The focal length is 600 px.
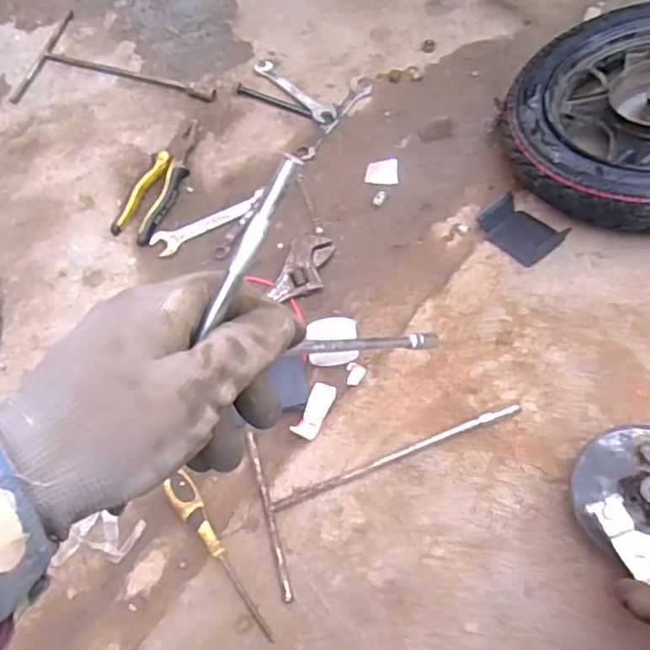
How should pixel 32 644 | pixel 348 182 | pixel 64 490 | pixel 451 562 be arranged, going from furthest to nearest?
pixel 348 182 > pixel 32 644 > pixel 451 562 > pixel 64 490

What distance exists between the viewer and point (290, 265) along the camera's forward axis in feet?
2.526

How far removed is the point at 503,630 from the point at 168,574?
35.1cm

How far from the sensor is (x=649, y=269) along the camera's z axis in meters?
0.679

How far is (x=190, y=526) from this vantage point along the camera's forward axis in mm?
658

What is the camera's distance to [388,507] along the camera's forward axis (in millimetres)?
624

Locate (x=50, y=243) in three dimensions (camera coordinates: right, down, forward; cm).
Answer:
(-36.6, -10.8, 80.5)

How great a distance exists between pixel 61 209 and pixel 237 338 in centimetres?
67.0

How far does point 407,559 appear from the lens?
1.965 feet

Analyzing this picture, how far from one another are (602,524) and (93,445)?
1.504 ft

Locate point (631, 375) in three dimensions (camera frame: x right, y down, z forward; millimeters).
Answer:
(318, 52, 627)

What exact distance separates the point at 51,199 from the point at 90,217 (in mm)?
63

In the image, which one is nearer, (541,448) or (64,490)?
(64,490)

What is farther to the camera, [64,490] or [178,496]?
[178,496]

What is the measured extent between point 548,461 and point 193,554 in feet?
1.281

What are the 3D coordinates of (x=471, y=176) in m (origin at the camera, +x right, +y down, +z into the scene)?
(0.196, -0.199, 0.811)

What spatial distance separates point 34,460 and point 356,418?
505 mm

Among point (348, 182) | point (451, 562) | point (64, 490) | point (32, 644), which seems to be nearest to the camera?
point (64, 490)

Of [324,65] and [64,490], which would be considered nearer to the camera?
[64,490]

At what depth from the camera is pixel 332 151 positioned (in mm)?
835

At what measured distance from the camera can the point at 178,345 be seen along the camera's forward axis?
24.5cm

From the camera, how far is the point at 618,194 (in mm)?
650

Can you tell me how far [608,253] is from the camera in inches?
27.50
